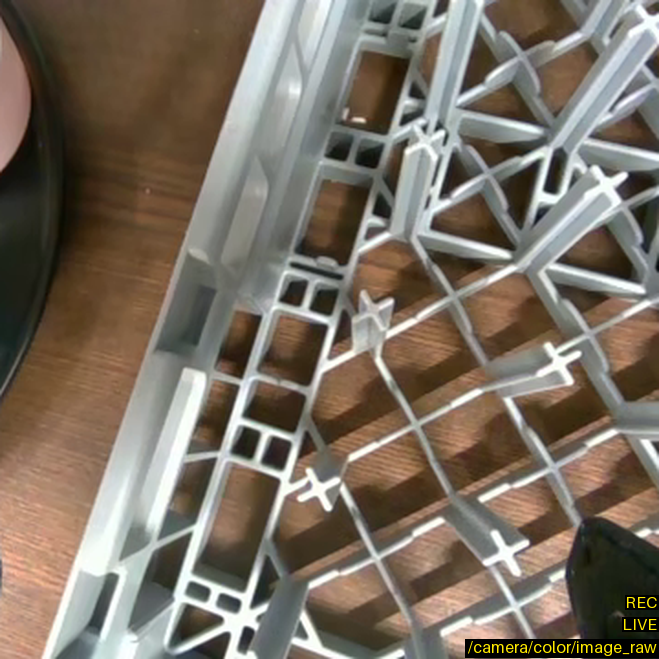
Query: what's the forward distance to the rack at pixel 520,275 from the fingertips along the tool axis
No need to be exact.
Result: 16 centimeters.
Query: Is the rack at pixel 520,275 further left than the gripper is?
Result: No.
